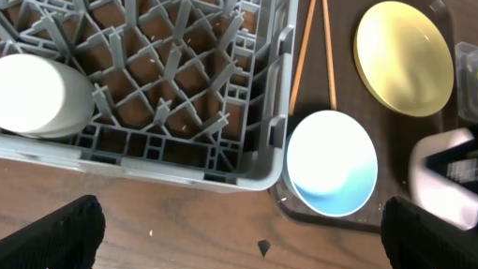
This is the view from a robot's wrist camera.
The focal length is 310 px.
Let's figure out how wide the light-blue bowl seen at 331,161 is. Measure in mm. 113 millimetres wide.
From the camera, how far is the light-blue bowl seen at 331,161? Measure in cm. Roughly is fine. I'd say 39 centimetres.
